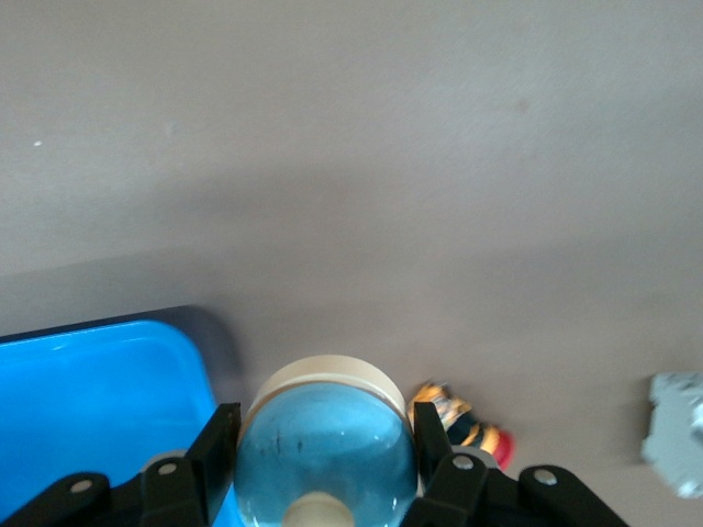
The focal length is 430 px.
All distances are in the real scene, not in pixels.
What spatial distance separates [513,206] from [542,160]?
0.04 meters

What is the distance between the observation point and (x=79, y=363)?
0.33 m

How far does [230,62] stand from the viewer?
27.5 cm

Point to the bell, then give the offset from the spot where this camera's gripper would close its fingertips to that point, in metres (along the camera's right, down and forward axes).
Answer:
(326,450), offset (0.003, -0.007, -0.044)

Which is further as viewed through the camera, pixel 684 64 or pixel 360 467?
pixel 684 64

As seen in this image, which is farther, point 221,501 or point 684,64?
point 684,64

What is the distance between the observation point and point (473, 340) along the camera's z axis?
0.32 meters

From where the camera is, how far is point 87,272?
311 mm

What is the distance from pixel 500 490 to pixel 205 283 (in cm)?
25.6

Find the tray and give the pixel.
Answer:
(99, 406)

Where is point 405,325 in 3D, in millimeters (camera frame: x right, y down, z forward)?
(39, 45, 320)

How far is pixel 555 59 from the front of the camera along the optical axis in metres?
0.27

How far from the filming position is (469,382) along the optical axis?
33.2cm

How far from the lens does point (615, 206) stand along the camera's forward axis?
0.30 metres

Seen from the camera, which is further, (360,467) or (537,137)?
(537,137)

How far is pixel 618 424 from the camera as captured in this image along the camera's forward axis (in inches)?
13.40

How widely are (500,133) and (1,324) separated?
1.290ft

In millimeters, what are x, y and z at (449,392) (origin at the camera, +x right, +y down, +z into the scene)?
(74, 98, 328)

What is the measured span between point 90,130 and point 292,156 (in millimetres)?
139
